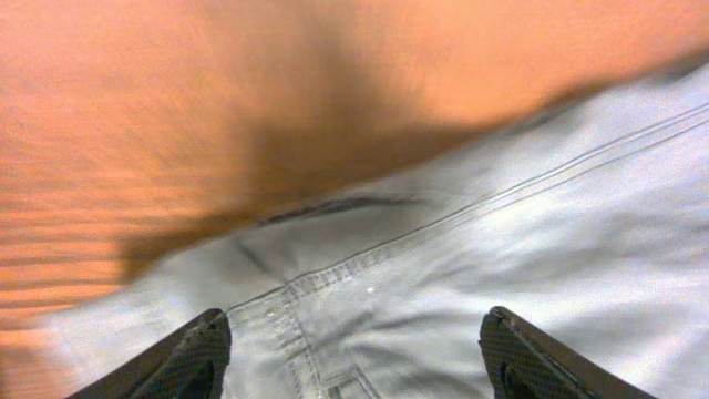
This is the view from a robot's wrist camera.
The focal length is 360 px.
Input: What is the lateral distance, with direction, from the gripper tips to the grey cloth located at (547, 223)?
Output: 0.112 m to the right
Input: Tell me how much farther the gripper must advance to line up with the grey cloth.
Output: About 0.113 m
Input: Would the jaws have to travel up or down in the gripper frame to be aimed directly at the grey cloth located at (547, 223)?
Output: Down
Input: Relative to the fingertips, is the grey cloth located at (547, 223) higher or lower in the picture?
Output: Higher
